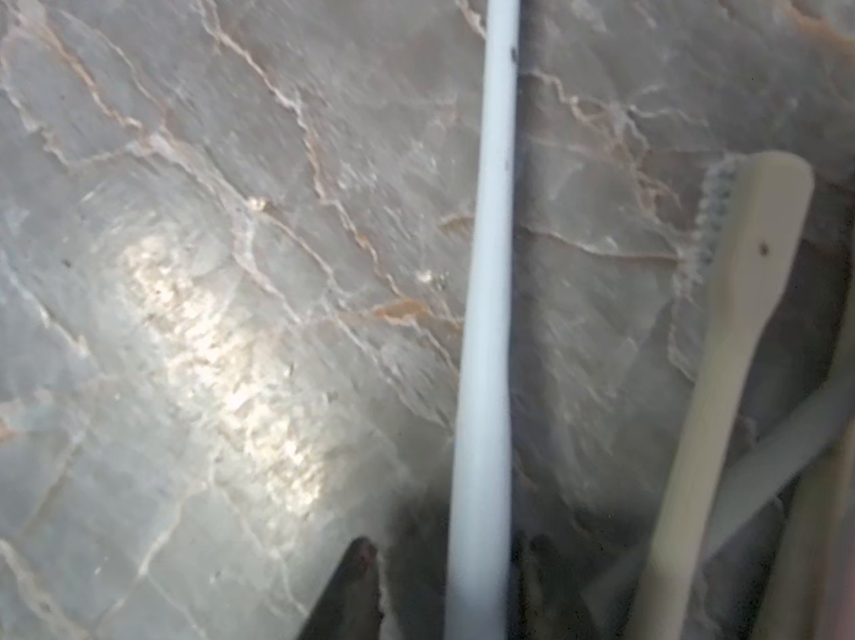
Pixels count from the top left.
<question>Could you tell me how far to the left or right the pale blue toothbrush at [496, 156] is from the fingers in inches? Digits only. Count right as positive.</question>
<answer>0.3</answer>
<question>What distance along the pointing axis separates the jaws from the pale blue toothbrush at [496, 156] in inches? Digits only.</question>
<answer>1.3</answer>
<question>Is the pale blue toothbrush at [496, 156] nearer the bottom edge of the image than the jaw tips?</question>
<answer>no</answer>
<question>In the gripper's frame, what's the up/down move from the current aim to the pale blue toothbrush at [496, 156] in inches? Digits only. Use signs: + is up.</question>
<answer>2.3</answer>
